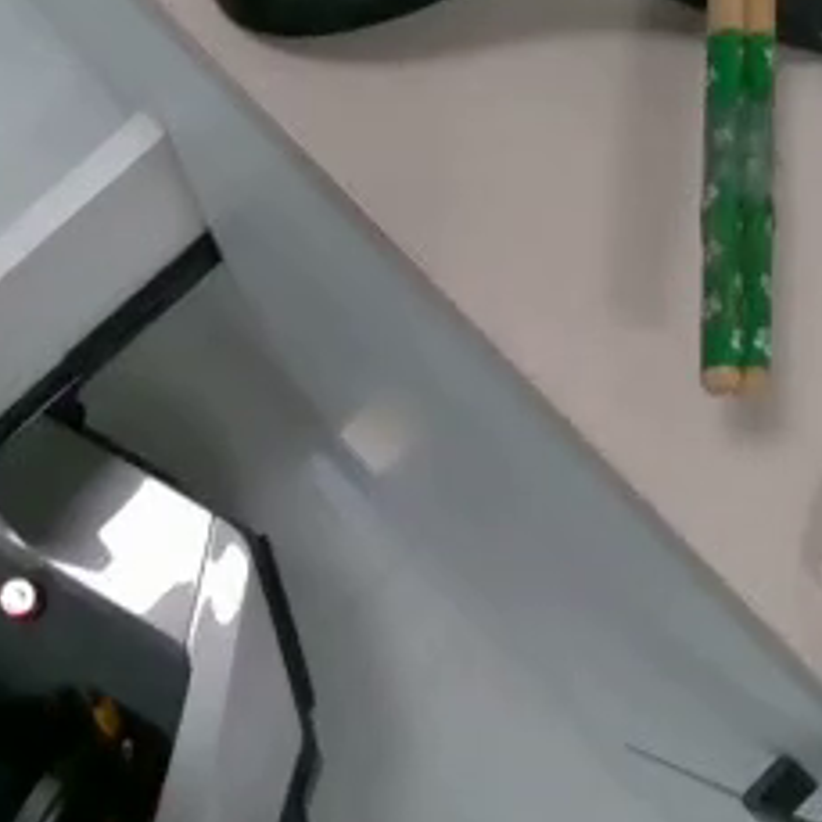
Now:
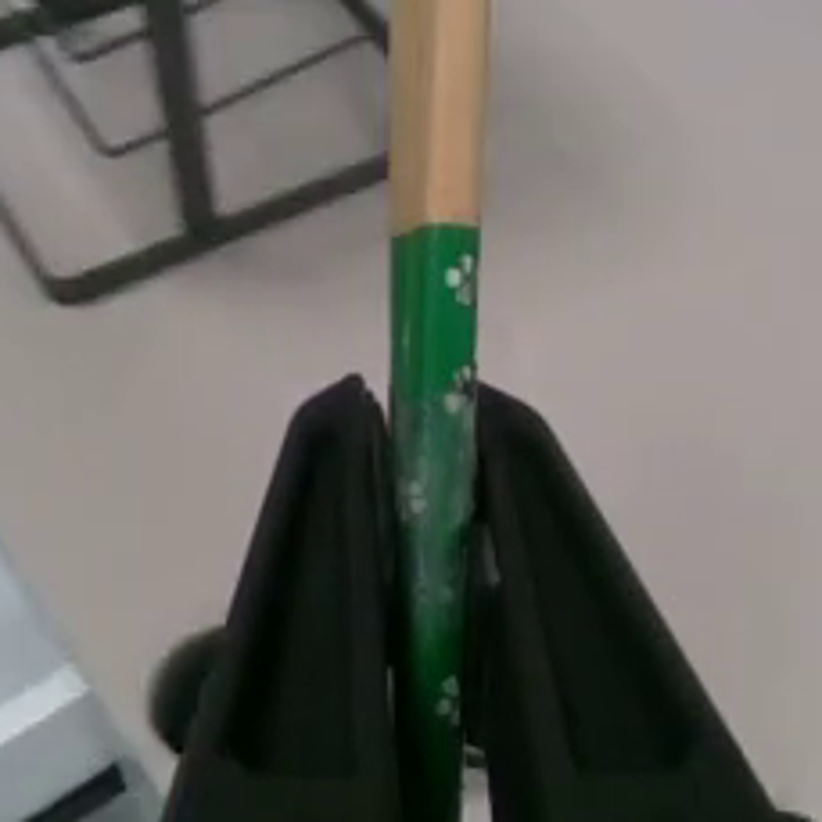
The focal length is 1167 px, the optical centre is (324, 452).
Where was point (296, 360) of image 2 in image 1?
out of view
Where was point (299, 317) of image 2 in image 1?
out of view
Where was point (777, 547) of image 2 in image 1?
out of view
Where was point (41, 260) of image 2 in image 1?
out of view
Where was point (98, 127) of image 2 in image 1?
out of view
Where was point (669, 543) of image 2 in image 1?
out of view
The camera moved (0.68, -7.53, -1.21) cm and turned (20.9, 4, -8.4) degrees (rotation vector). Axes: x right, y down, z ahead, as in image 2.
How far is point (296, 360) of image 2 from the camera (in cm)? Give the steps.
Same point in image 1: out of view, so can't triangulate
Estimated depth ≈ 35.5 cm
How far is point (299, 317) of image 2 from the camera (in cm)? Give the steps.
Same point in image 1: out of view, so can't triangulate
Estimated depth ≈ 36.3 cm
